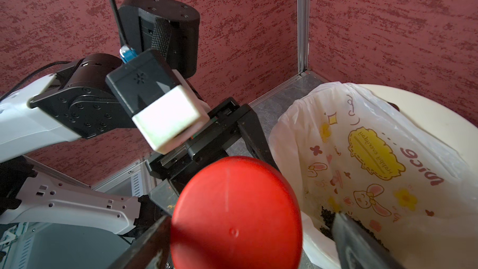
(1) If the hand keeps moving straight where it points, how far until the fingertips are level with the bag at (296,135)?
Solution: 209 millimeters
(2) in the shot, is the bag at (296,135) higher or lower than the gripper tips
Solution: higher
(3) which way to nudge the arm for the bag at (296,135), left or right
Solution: right
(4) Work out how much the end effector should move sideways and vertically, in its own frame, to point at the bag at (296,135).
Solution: 77 millimeters right / 65 millimeters down
